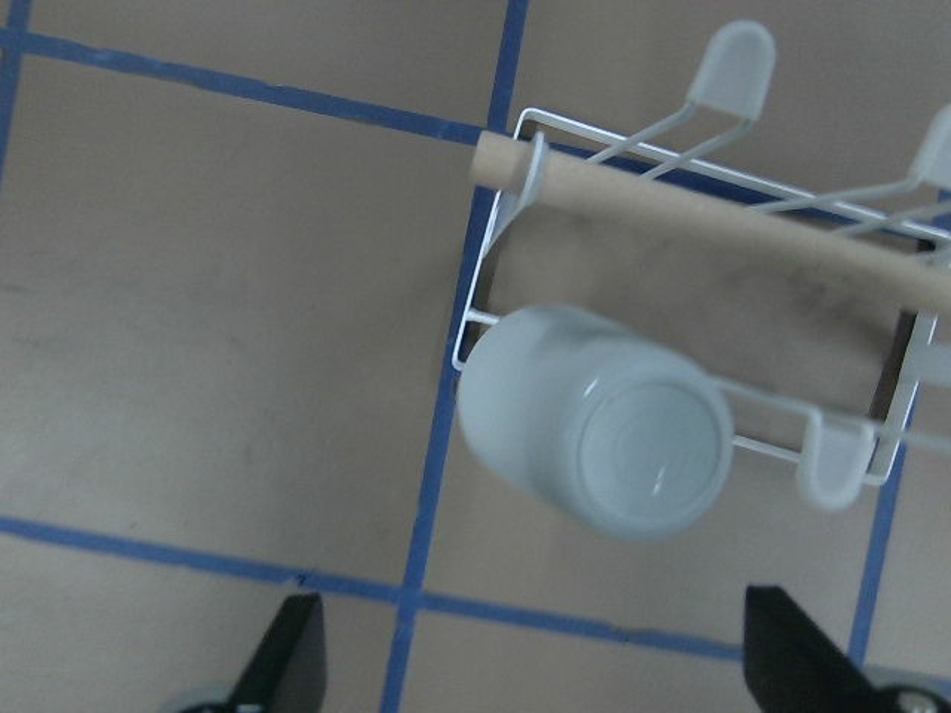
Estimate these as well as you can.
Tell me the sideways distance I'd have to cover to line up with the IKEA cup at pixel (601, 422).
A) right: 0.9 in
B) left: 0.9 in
A) right: 0.9 in

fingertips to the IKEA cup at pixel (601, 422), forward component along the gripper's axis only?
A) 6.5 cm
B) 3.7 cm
B) 3.7 cm

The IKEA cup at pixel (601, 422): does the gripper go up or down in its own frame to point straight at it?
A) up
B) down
A) up

